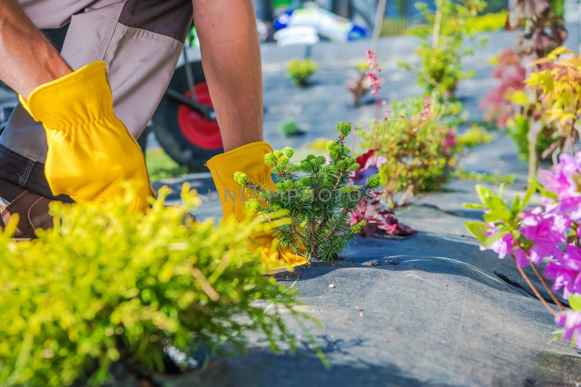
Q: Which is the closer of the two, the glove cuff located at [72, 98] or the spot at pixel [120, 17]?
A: glove cuff located at [72, 98]
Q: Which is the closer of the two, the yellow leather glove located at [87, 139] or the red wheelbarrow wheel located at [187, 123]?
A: yellow leather glove
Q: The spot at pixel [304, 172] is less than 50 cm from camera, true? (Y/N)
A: N
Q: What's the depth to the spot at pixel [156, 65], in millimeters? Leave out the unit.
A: 1265
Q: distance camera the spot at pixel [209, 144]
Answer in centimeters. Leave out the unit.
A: 267.6
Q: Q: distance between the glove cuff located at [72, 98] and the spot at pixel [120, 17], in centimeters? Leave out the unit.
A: 32.4
